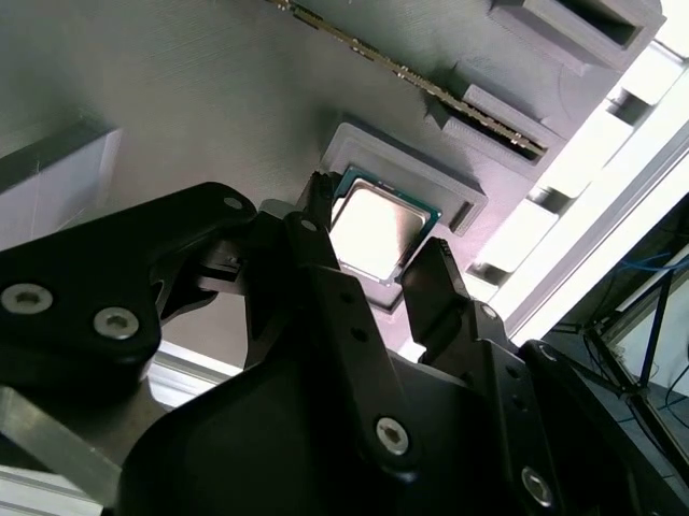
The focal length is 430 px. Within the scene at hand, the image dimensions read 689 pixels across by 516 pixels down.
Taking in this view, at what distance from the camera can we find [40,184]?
0.389 feet

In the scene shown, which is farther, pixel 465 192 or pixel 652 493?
pixel 465 192

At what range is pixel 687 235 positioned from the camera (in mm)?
1046

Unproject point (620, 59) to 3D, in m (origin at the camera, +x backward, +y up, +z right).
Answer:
(-0.112, 0.052, 0.073)

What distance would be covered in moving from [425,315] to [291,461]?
0.281 feet

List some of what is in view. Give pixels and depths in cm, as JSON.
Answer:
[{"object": "thin circuit board strip", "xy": [409, 75], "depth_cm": 11.9}, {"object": "tray", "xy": [368, 154], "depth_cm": 14.1}]

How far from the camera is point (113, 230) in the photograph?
85mm

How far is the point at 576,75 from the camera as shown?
5.39 inches

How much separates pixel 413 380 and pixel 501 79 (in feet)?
0.346

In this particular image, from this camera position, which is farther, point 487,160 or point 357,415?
point 487,160

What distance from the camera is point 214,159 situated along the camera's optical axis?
15.5cm

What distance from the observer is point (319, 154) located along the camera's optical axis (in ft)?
0.502

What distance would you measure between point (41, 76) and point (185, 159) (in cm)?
5.2

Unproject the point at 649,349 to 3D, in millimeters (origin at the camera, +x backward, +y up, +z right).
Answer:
(-956, -215, 694)

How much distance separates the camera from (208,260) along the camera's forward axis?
0.108 meters

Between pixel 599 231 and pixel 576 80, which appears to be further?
pixel 599 231

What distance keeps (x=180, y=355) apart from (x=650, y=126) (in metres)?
0.227

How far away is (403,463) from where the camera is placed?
0.060 meters
